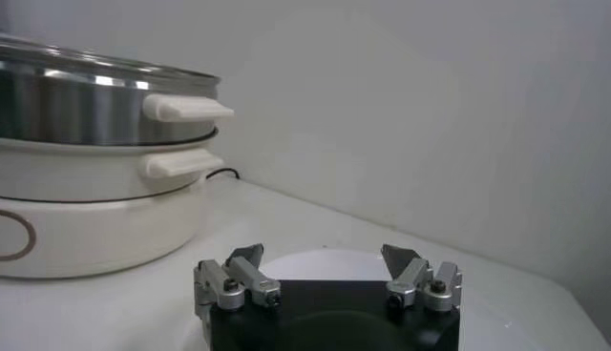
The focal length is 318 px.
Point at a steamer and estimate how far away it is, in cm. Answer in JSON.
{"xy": [86, 100], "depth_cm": 27.2}
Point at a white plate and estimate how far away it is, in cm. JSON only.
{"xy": [315, 263], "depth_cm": 39.5}
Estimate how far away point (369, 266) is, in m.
0.416
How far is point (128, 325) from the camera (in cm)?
28.2
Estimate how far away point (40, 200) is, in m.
0.289
